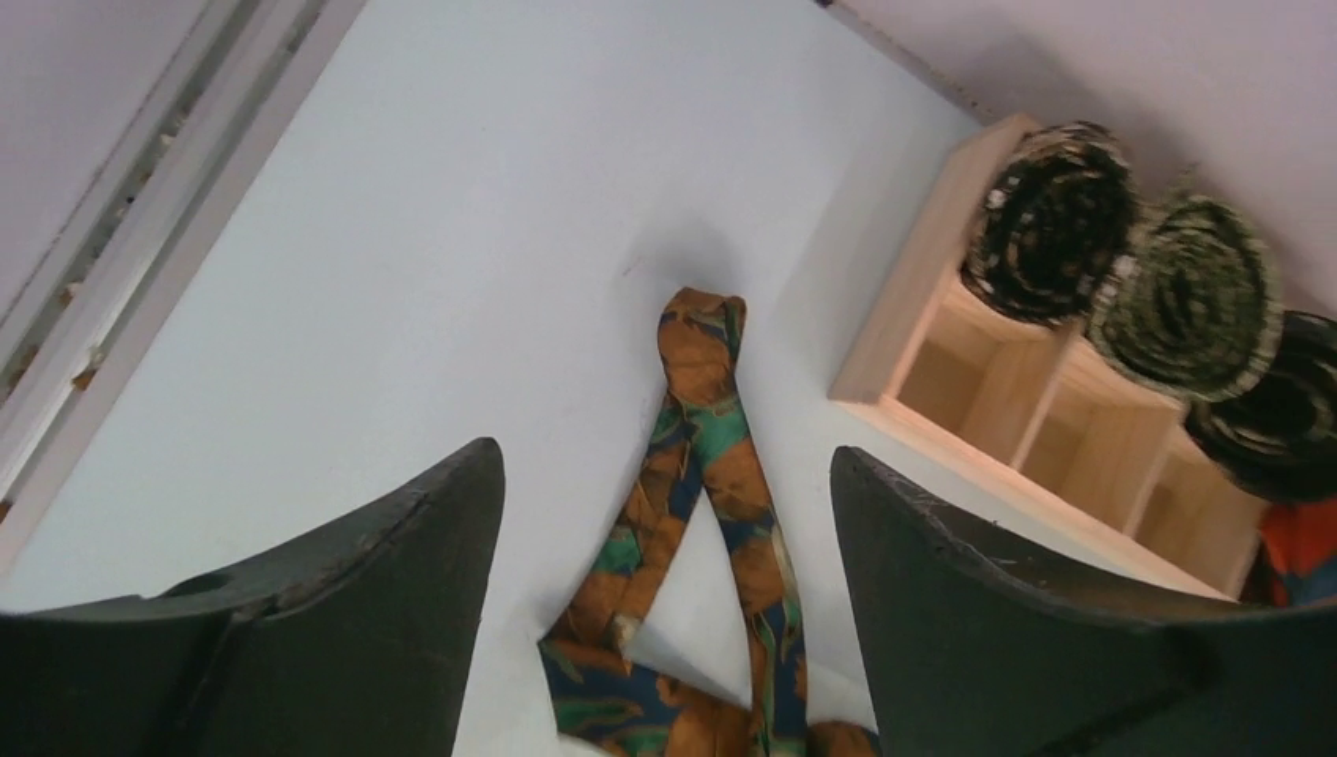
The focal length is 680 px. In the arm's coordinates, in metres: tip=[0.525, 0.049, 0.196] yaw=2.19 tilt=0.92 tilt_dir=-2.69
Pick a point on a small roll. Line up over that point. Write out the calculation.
Small roll: pixel (1186, 319)
Spot straight below the gripper: (586, 423)
Gap right in the image ≈ 0.273 m
Gap up in the image ≈ 0.049 m
Image right, in the arm's axes = (cos(yaw), sin(yaw)) = (cos(2.19), sin(2.19)) = (-0.580, 0.814)
Image up, in the arm's axes = (-sin(yaw), cos(yaw)) = (-0.814, -0.580)
Move = gap right × image right + gap up × image up = 0.273 × (-0.580, 0.814) + 0.049 × (-0.814, -0.580) = (-0.198, 0.194) m
Target = tip + move = (0.525, 0.049) + (-0.198, 0.194) = (0.327, 0.243) m
Distance to move = √((-0.198)² + 0.194²) = 0.277 m
Lined up to begin with (within 0.02 m)? 0.277 ≥ 0.02, so no
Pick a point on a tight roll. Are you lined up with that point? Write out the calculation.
Tight roll: pixel (1055, 220)
Spot straight below the gripper: (586, 423)
Gap right in the image ≈ 0.196 m
Gap up in the image ≈ 0.090 m
Image right, in the arm's axes = (cos(yaw), sin(yaw)) = (cos(2.19), sin(2.19)) = (-0.580, 0.814)
Image up, in the arm's axes = (-sin(yaw), cos(yaw)) = (-0.814, -0.580)
Move = gap right × image right + gap up × image up = 0.196 × (-0.580, 0.814) + 0.090 × (-0.814, -0.580) = (-0.187, 0.107) m
Target = tip + move = (0.525, 0.049) + (-0.187, 0.107) = (0.338, 0.156) m
Distance to move = √((-0.187)² + 0.107²) = 0.215 m
Lined up (within 0.02 m)? 0.215 ≥ 0.02, so no
